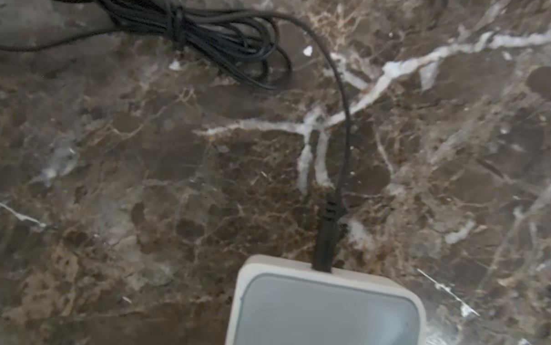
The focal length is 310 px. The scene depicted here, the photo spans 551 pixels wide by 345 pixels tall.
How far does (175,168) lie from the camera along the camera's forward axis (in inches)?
5.14

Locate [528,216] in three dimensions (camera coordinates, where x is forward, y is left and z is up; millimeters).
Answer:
(126, -119, -19)

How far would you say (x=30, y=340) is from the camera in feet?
0.41

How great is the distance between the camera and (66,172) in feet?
0.43

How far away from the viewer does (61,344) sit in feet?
0.41

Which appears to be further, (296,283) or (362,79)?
(362,79)

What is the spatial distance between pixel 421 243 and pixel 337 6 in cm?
10.4

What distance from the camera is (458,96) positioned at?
0.435 ft

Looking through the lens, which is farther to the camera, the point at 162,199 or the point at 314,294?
the point at 162,199

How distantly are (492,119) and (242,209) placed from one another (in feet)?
0.40

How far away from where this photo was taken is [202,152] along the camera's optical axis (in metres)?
0.13

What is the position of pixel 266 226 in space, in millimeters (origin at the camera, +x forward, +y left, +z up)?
(127, 3, -21)

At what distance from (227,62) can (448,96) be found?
0.323ft

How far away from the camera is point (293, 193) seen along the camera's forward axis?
0.422 feet

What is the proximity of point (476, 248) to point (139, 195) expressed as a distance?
145 millimetres

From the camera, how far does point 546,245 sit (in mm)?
125

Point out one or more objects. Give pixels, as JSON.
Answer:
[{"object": "power cord", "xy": [327, 245]}]
